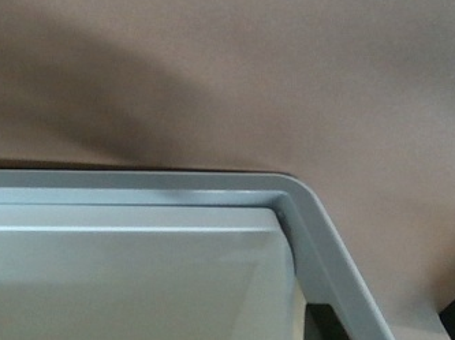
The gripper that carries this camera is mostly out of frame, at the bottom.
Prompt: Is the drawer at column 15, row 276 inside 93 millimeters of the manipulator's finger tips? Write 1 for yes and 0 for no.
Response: 1

